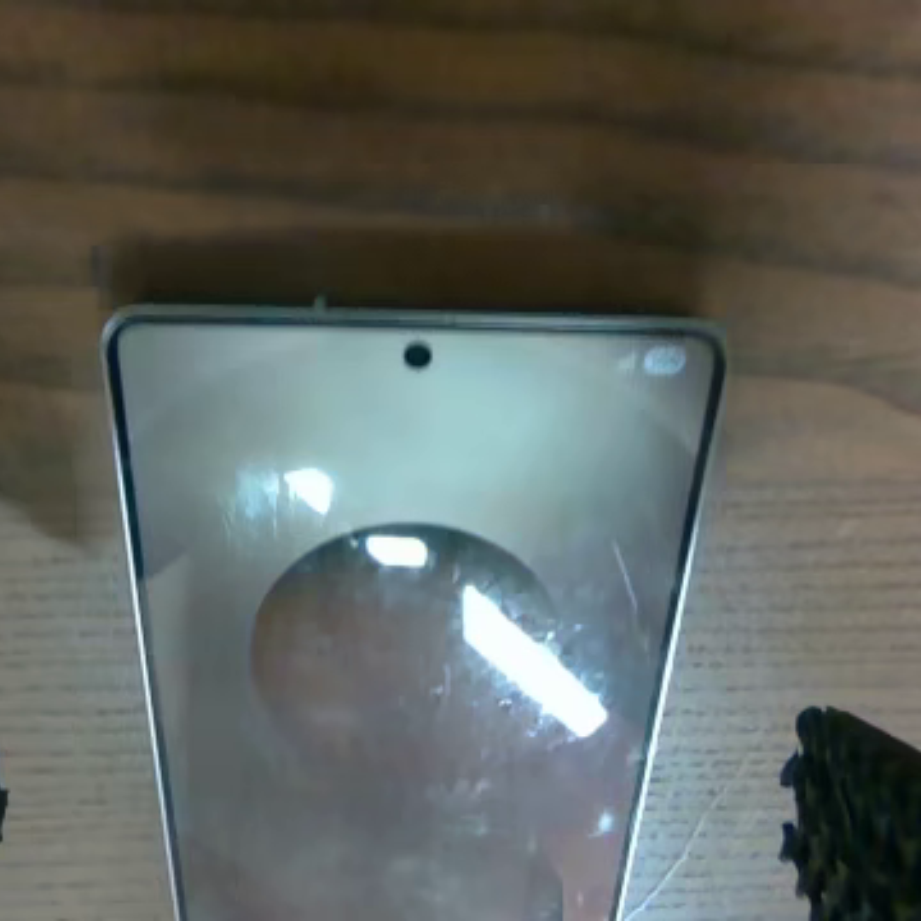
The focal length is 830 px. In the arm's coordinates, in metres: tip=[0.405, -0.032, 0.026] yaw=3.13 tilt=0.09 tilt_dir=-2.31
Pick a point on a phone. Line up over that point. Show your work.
Phone: pixel (413, 477)
Going straight down, the gripper lands at: (389, 632)
Error right in the image ≈ 0.003 m
Error up in the image ≈ 0.025 m
Image right, in the arm's axes = (cos(yaw), sin(yaw)) = (cos(3.13), sin(3.13)) = (-1.000, 0.012)
Image up, in the arm's axes = (-sin(yaw), cos(yaw)) = (-0.012, -1.000)
Move = error right * image right + error up * image up = 0.003 * (-1.000, 0.012) + 0.025 * (-0.012, -1.000) = (-0.003, -0.025) m
Goal = tip + move = (0.405, -0.032) + (-0.003, -0.025) = (0.402, -0.057) m
Distance to move = sqrt((-0.003)^2 + (-0.025)^2) = 0.025 m
Lined up to begin with (within 0.02 m)? 0.025 >= 0.02, so no
